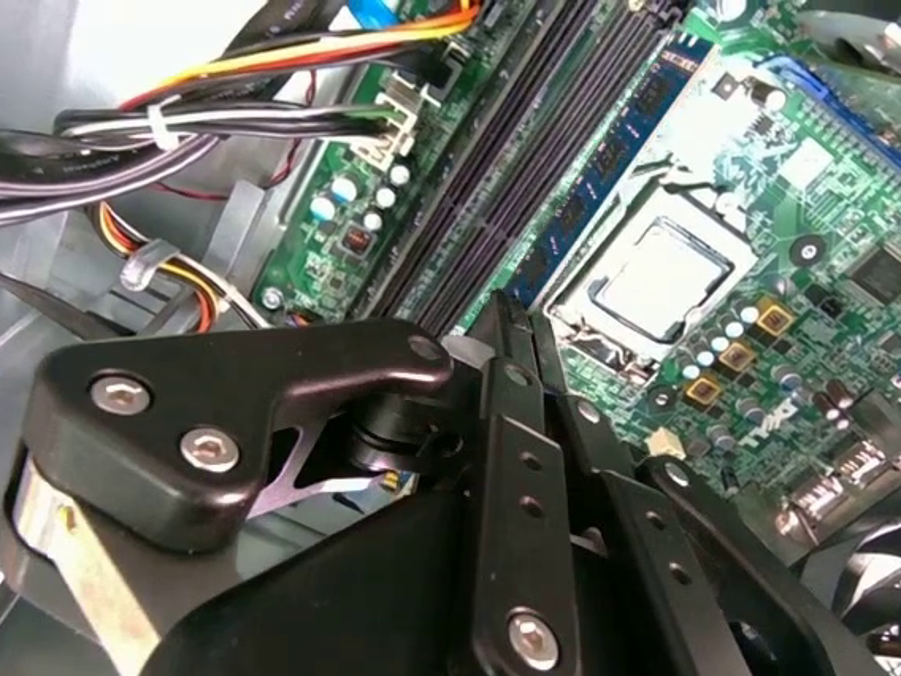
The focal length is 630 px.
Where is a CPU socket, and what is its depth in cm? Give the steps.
Pixel: (673, 261)
Edges: (591, 355), (712, 212)
Span in the image = sqrt((712 - 591)**2 + (355 - 212)**2) = 187 px
True span ~ 6.5 cm
Depth = focal length * true span / span in the image = 630 * 6.5 / 187 = 21.9 cm
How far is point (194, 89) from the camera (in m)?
0.143
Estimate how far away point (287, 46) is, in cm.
13.8
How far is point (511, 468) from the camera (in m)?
0.091
